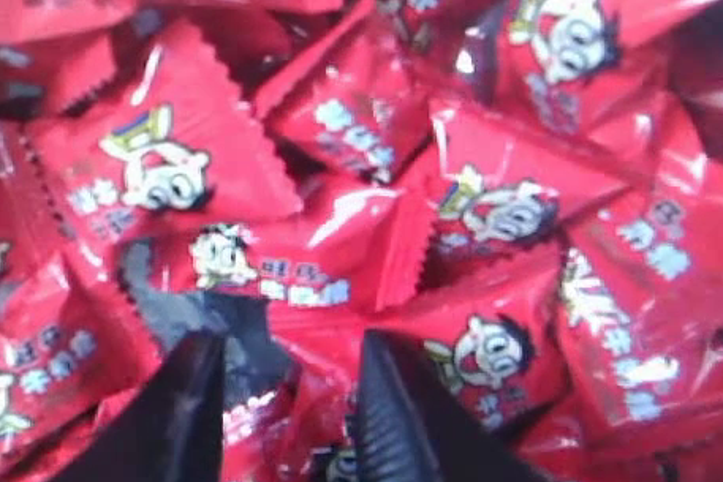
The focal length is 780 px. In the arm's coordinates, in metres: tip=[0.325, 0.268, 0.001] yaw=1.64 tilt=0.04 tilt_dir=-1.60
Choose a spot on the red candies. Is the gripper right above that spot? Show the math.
Red candies: at (173, 171)
Where the gripper would land: (294, 375)
Error right in the image ~ -0.017 m
Error up in the image ~ 0.036 m
Image right, in the arm's axes = (cos(yaw), sin(yaw)) = (cos(1.64), sin(1.64)) = (-0.069, 0.998)
Image up, in the arm's axes = (-sin(yaw), cos(yaw)) = (-0.998, -0.069)
Move = error right * image right + error up * image up = -0.017 * (-0.069, 0.998) + 0.036 * (-0.998, -0.069) = (-0.035, -0.019) m
New position = tip + move = (0.325, 0.268) + (-0.035, -0.019) = (0.290, 0.249) m
Length of the move = sqrt((-0.035)**2 + (-0.019)**2) = 0.040 m
Lined up (within 0.02 m)? 0.040 >= 0.02, so no
